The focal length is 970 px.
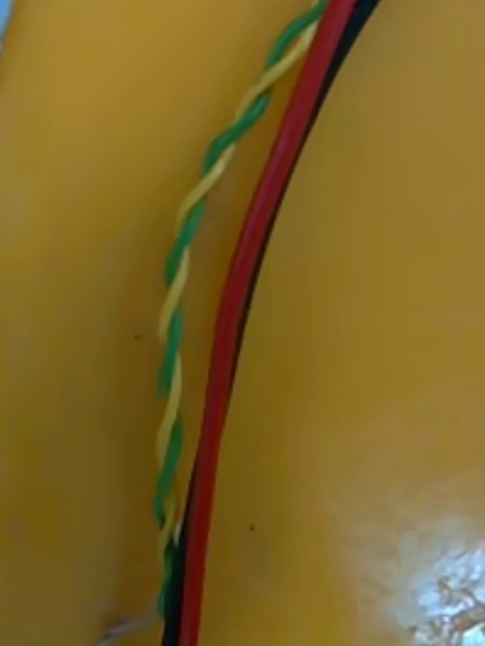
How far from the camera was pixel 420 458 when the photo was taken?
0.100 metres

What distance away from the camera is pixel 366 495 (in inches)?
3.98

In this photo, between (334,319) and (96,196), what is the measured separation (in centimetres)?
2.5

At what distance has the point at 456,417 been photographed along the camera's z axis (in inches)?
3.88

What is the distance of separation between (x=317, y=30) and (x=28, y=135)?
0.026m

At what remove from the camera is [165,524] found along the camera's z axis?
0.322ft

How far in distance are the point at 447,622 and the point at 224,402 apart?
1.49 inches

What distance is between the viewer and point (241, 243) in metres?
0.086

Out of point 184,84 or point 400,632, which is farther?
point 400,632

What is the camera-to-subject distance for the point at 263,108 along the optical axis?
84 millimetres

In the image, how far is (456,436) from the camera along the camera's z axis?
0.100m

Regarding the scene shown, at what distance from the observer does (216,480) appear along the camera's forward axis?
0.323ft

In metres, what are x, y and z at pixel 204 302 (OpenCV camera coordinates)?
(-0.004, -0.002, 0.091)

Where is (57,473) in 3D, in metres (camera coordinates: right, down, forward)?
(-0.019, 0.015, 0.096)

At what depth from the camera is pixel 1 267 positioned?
8.7 cm

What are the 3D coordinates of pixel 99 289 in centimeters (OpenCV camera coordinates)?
(-1.3, -0.3, 8.9)

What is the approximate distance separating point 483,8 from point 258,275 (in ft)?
0.096

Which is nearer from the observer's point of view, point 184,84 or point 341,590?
point 184,84

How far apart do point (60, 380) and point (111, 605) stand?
27mm

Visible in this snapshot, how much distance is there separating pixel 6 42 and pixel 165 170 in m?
0.017
